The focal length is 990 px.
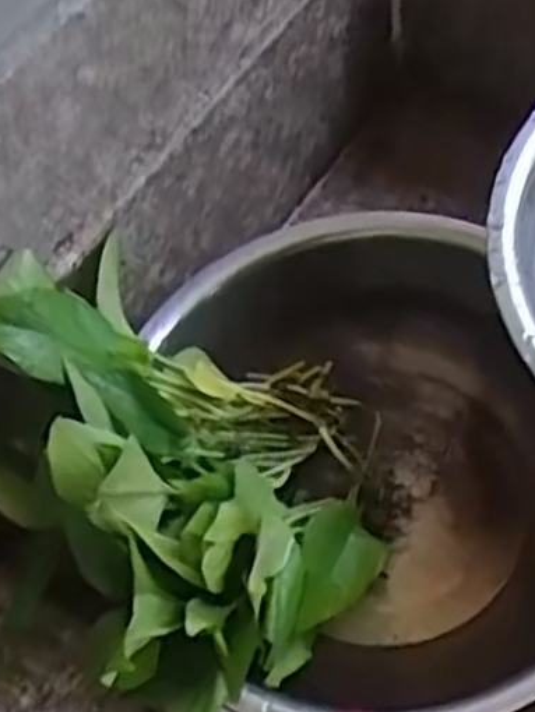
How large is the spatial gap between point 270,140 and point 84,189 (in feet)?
0.691

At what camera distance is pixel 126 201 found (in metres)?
0.674

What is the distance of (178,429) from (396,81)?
0.448m

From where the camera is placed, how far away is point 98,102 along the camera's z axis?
24.67 inches

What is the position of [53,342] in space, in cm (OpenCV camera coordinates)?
(-12.9, -0.8, 62.2)

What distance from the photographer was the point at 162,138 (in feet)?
2.288

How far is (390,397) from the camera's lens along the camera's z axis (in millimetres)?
774

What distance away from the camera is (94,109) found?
2.054 feet

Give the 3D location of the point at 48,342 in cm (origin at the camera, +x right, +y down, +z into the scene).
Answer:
(-13.1, -0.7, 61.9)

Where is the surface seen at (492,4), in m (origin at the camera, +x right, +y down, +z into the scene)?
(0.182, -0.283, 0.800)

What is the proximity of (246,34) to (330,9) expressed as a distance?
0.109 meters

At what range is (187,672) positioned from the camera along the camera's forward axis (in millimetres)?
591

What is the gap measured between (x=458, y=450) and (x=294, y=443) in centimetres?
13.5

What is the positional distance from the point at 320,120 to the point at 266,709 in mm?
496

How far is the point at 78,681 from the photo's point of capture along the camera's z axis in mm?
619

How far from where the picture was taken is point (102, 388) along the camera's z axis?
60.7cm

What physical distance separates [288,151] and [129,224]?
19.0 cm

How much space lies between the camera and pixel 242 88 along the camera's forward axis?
2.431ft
